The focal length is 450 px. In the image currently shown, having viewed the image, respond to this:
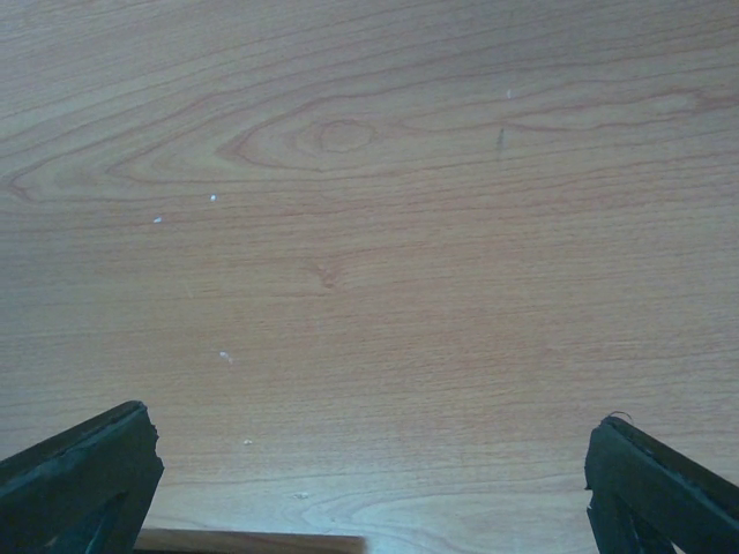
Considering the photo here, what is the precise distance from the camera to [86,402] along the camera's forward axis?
0.25 m

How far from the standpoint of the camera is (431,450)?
218 millimetres

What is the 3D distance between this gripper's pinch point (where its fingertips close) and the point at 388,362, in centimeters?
12.9

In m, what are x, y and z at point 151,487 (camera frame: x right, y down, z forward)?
(-0.046, 0.044, 0.093)

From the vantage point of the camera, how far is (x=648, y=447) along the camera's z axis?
7.3 centimetres

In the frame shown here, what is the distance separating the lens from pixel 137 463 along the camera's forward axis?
89 mm

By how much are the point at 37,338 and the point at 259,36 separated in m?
0.21

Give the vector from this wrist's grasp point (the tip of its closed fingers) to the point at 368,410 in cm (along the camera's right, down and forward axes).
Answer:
(-0.2, 3.3, 12.9)

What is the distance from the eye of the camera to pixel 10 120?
27.0 cm

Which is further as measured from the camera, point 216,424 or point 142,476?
point 216,424

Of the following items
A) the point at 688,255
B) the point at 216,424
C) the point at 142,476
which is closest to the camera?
the point at 142,476

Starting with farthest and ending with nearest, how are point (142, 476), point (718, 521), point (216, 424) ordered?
point (216, 424)
point (142, 476)
point (718, 521)

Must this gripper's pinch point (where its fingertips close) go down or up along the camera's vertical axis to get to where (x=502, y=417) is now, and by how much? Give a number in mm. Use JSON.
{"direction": "down", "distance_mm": 33}

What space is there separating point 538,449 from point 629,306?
0.08 m

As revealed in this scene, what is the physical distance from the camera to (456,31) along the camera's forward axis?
0.22 metres

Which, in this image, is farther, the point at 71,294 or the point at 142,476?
the point at 71,294

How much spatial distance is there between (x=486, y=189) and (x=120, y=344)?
214 mm

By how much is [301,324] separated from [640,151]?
18.0 centimetres

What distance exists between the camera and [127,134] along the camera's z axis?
10.02 inches

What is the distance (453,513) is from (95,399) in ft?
0.67

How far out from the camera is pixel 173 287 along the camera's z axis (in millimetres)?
246

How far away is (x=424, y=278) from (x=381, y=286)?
0.02m

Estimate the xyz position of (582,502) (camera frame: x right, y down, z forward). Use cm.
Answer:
(9.7, 10.4, 20.5)

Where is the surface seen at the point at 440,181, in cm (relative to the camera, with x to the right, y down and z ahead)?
(3.4, -4.6, 22.1)

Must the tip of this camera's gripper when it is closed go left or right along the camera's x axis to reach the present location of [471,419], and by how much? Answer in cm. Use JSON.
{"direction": "right", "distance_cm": 4.7}

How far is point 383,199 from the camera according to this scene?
0.23m

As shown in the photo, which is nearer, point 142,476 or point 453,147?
point 142,476
